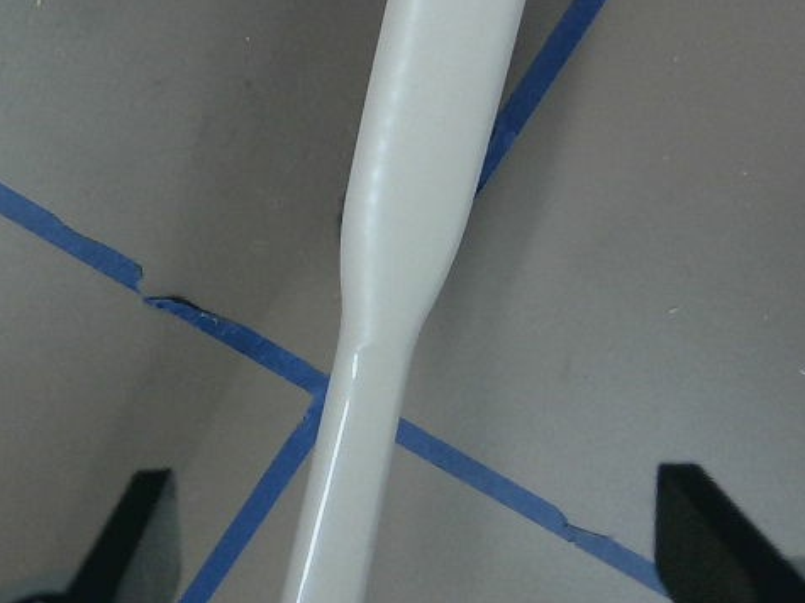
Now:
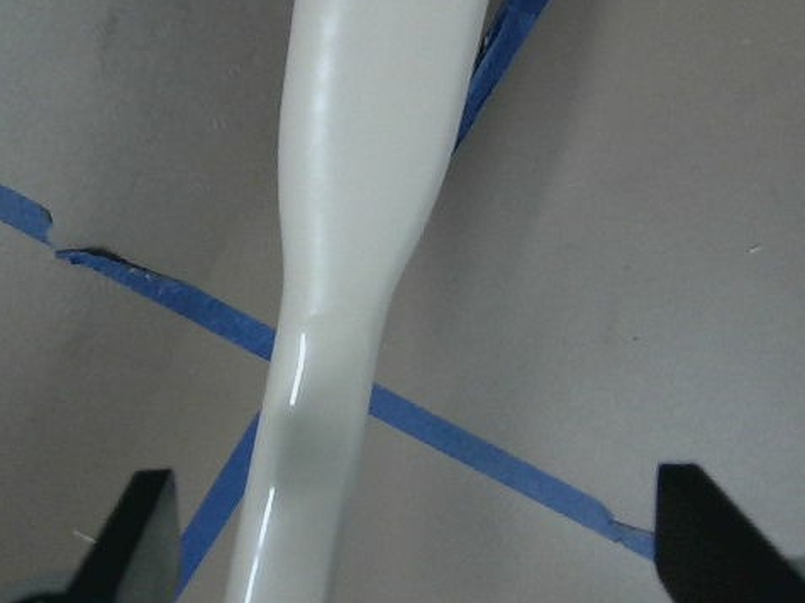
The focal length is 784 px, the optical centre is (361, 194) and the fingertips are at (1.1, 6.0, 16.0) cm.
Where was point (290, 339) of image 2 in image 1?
[345, 362]
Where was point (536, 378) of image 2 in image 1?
[510, 407]
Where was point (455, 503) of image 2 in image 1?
[445, 509]
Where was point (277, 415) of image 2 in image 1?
[334, 421]
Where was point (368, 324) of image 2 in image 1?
[403, 352]
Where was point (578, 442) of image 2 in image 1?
[542, 459]
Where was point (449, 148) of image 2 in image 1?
[466, 215]
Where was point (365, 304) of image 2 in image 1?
[401, 336]
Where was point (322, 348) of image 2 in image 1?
[368, 370]
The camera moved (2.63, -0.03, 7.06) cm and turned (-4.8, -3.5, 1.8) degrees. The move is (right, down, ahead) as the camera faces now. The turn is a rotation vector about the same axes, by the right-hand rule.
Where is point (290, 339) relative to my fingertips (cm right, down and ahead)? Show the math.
In image 1: (345, 362)
Lens distortion: small
Corrected for the turn = (345, 362) rotated by (4.8, 3.5, -1.8) degrees = (397, 294)
Disparity in x = 397 - 290 = 107 px
Pixels from centre = 397 - 361 = 36 px
Depth = (focal length × move right - pixels from centre × move ahead) / disparity = (784 × 2.63 - 36 × 7.06) / 107 = (2061.92 - 254.16) / 107 = 1807.76 / 107 = 16.9 cm
Right of the camera = (x - centre x) × depth / focal length = (290 - 361) × 16.9 / 784 = -1.5 cm
Down from the camera = (y - centre y) × depth / focal length = (339 - 194) × 16.9 / 784 = 3.1 cm
From the fingertips = (right, down, depth) - fingertips = (-1.5, 3.1, 16.9) - (1.1, 6.0, 16.0) = (-2.6, -2.9, 0.9) cm
Between the fingers? no
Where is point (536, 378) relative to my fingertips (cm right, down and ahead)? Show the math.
In image 1: (510, 407)
Lens distortion: small
Corrected for the turn = (510, 407) rotated by (4.8, 3.5, -1.8) degrees = (563, 335)
Disparity in y = 335 - 378 = -43 px
Pixels from centre = 335 - 194 = 141 px
Depth = (focal length × move down - pixels from centre × move ahead) / disparity = (784 × (-0.03) - 141 × 7.06) / (-43) = (-23.52 - 995.46) / (-43) = -1018.98 / (-43) = 23.7 cm
Right of the camera = (x - centre x) × depth / focal length = (536 - 361) × 23.7 / 784 = 5.3 cm
Down from the camera = (y - centre y) × depth / focal length = (378 - 194) × 23.7 / 784 = 5.6 cm
From the fingertips = (right, down, depth) - fingertips = (5.3, 5.6, 23.7) - (1.1, 6.0, 16.0) = (4.2, -0.4, 7.7) cm
Between the fingers? no
